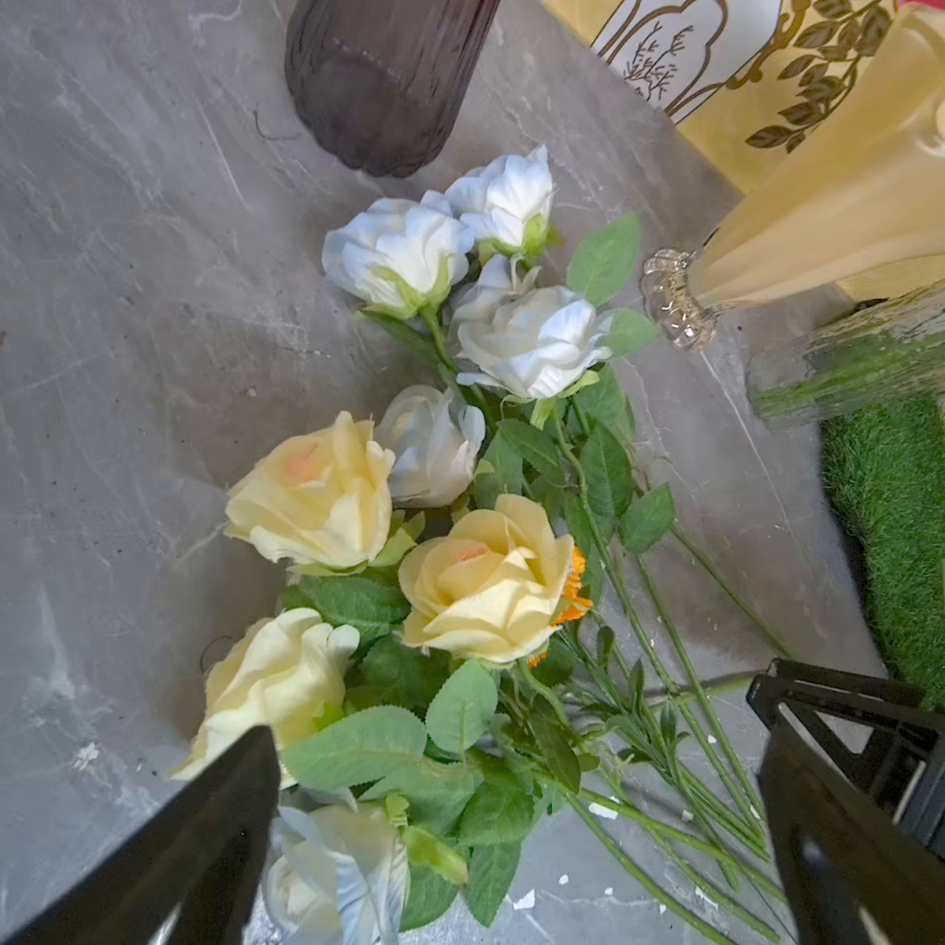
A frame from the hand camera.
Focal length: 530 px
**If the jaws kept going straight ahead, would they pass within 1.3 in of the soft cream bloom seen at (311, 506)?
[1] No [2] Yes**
1

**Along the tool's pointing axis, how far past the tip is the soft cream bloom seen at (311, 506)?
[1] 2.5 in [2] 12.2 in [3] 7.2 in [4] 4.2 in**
4

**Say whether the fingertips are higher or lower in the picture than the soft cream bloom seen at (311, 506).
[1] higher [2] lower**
2

